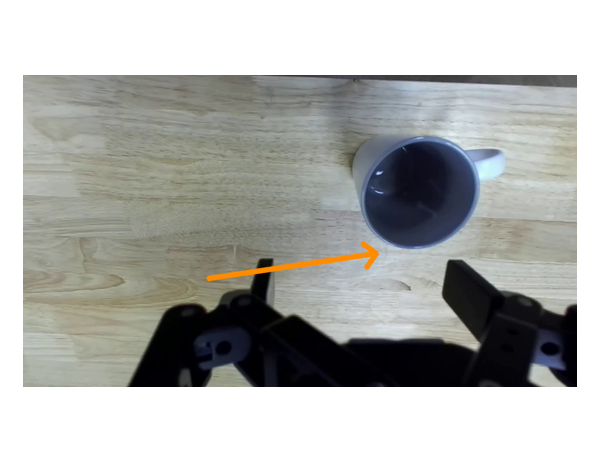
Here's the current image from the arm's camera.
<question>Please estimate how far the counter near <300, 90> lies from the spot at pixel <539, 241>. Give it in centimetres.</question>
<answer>~32.7 centimeters.</answer>
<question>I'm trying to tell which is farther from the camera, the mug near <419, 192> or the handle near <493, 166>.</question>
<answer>The mug.</answer>
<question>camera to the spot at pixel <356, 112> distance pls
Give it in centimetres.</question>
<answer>~33.1 centimeters.</answer>
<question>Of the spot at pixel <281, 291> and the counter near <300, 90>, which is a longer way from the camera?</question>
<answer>The spot at pixel <281, 291>.</answer>
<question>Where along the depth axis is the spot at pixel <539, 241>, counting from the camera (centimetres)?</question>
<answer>~37.6 centimeters.</answer>
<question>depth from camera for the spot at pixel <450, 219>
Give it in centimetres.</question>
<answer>~25.0 centimeters.</answer>
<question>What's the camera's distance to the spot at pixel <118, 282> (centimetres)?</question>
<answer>~41.8 centimeters.</answer>
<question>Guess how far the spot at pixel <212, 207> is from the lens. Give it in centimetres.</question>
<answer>~37.4 centimeters.</answer>
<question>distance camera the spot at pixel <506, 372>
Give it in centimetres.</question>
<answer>~7.4 centimeters.</answer>
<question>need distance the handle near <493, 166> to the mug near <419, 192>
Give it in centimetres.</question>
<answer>~7.7 centimeters.</answer>
